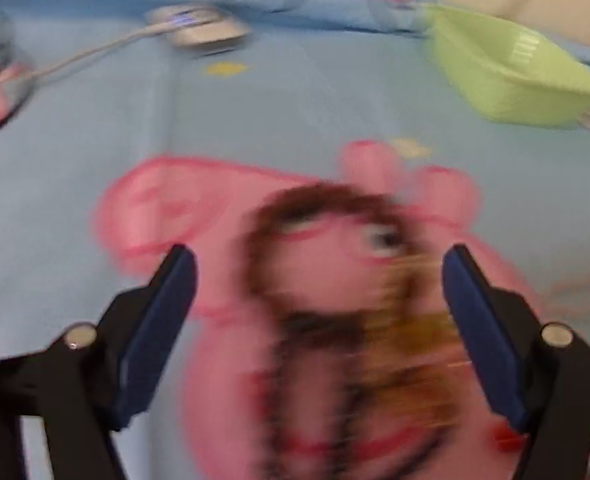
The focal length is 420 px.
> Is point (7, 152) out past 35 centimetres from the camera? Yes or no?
No
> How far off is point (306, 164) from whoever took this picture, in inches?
The depth of point (306, 164) is 9.7 inches.
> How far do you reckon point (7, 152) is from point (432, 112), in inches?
The distance from point (7, 152) to point (432, 112) is 12.1 inches.
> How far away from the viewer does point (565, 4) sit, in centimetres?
Point (565, 4) appears at a camera distance of 43.1 centimetres.
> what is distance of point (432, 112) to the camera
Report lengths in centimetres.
Point (432, 112) is at a depth of 30.6 centimetres.
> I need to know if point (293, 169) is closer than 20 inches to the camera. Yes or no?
Yes
